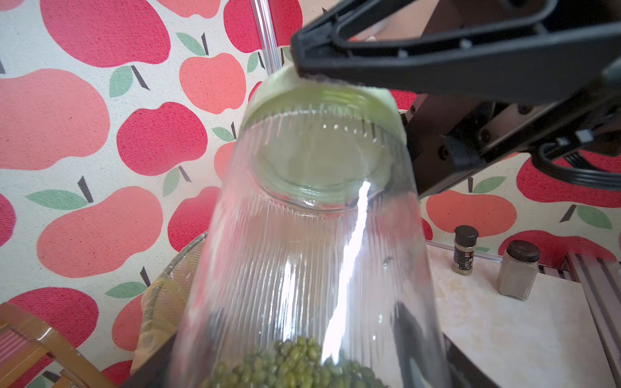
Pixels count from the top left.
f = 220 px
Give an estimate of the distance between the lid seen at (522,251) and the jar seen at (518,271).
(a) 3.8 centimeters
(b) 1.8 centimeters
Answer:
a
How far into the scene is the lid seen at (522,251), counting from the camera?
(a) 18.2 centimeters
(b) 8.4 centimeters
(c) 39.2 centimeters
(d) 3.9 centimeters
Answer:
c
Compute the depth of the jar seen at (518,271) in camera coordinates.
(a) 84.1 centimeters
(b) 40.0 centimeters
Answer:
b
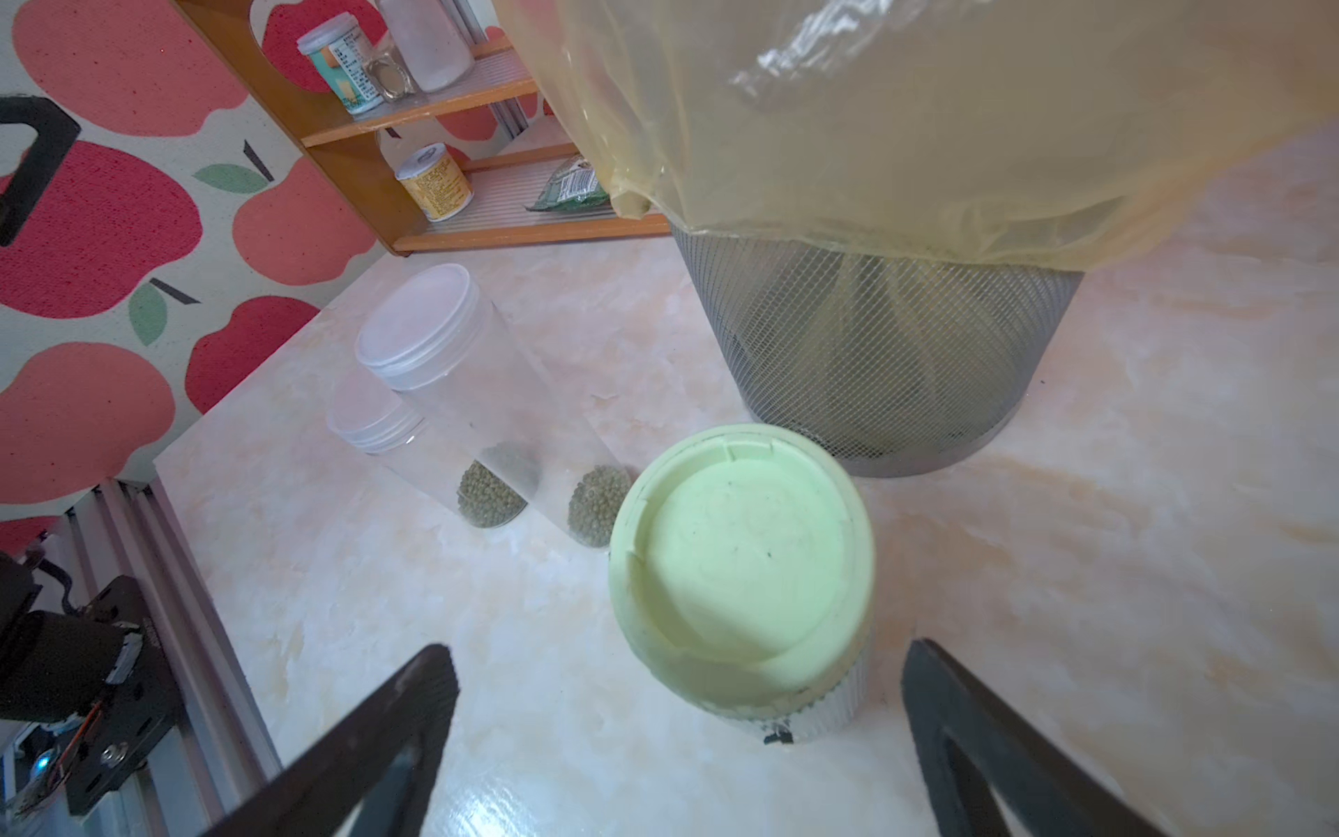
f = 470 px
Give an estimate of the distance between the frosted white round lid seen at (420,333) and the frosted cap seen at (369,416).
(a) 18.6 centimeters
(b) 10.9 centimeters
(c) 6.4 centimeters
Answer:
b
How far into the scene is the frosted cap seen at (369,416), counting from the camera?
(a) 48.6 centimeters
(b) 26.0 centimeters
Answer:
b
Compute the depth of the frosted white round lid seen at (420,333) in camera coordinates.
(a) 18.2 centimeters
(b) 33.7 centimeters
Answer:
a
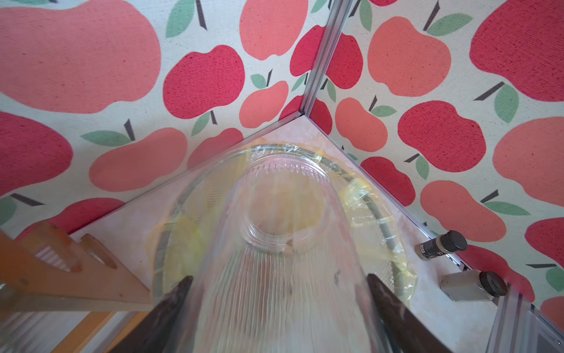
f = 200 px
Give an estimate of the distance between the jar seen at (468,286) and the lid seen at (492,282).
(a) 8.8 centimeters
(b) 19.0 centimeters
(c) 4.1 centimeters
Answer:
c
How far into the scene is the jar seen at (468,286), counting from the camera?
(a) 41.9 centimeters
(b) 12.3 centimeters
(c) 27.8 centimeters
(d) 18.5 centimeters
Answer:
a
Compute the depth of the lid seen at (492,282) in camera coordinates.
(a) 23.6 centimeters
(b) 106.8 centimeters
(c) 64.5 centimeters
(d) 39.0 centimeters
Answer:
d
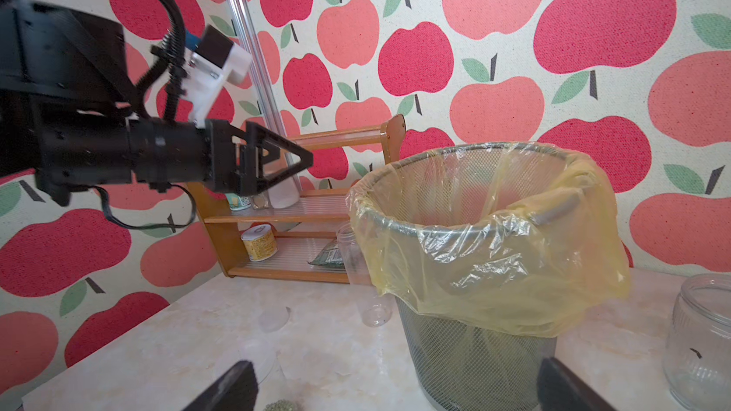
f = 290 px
How far into the scene is the yellow bag seen at (485,228), counting from the camera?
(a) 13.8 centimeters
(b) 21.8 centimeters
Answer:
b
